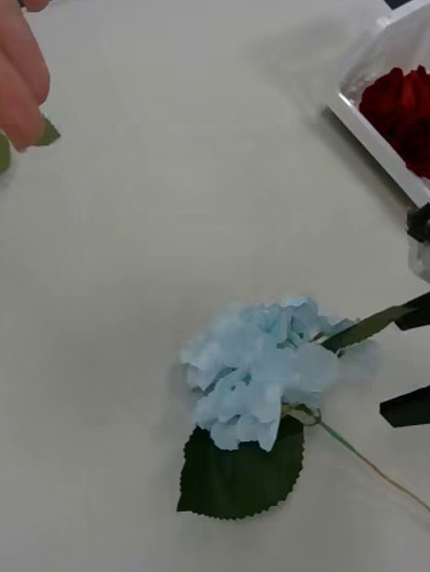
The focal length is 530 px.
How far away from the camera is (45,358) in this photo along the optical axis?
0.374 meters

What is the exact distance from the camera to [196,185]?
0.521m

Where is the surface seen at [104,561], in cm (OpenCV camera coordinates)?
(-7.1, 17.9, 33.5)

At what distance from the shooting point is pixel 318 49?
760mm

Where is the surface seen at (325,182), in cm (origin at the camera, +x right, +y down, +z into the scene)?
(13.0, -12.3, 62.8)

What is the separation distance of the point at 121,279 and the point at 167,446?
0.138 meters

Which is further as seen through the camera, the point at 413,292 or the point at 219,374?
the point at 413,292

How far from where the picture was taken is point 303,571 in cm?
40.1

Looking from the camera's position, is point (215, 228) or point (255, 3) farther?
point (255, 3)

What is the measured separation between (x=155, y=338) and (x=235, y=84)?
35.2 cm

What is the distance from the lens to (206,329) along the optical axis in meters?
0.454

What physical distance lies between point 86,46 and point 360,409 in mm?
448

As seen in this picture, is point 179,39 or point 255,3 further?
point 255,3

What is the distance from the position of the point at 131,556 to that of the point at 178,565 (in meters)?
0.035

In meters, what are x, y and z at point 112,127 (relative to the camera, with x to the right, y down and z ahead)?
(-0.097, -0.150, 0.501)

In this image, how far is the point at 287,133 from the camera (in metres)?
0.633

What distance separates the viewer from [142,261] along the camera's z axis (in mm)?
451

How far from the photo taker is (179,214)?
494mm

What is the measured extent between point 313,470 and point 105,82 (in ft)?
1.352

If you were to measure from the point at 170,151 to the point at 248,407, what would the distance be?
0.911 ft

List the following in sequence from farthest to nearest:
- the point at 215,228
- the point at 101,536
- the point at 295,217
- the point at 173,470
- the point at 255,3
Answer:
the point at 255,3
the point at 295,217
the point at 215,228
the point at 173,470
the point at 101,536

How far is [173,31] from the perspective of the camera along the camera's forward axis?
2.003 ft

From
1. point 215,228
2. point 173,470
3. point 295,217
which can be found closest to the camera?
point 173,470
